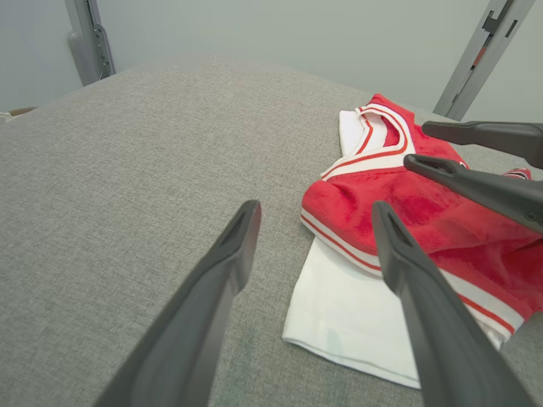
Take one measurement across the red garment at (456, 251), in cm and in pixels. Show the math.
Real span: about 16.5 cm
Edge pixels: (344, 157), (531, 314)
Span in pixels = sqrt((531 - 344)^2 + (314 - 157)^2) = 244 px
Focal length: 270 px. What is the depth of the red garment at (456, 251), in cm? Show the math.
Distance from the camera = focal length * real span / span in pixels = 270 * 16.5 / 244 = 18.3 cm
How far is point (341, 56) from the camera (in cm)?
67.5
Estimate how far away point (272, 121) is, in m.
0.294
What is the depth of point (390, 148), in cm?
24.0
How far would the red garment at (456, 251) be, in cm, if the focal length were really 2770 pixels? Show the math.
Distance from the camera = focal length * real span / span in pixels = 2770 * 16.5 / 244 = 187.3 cm
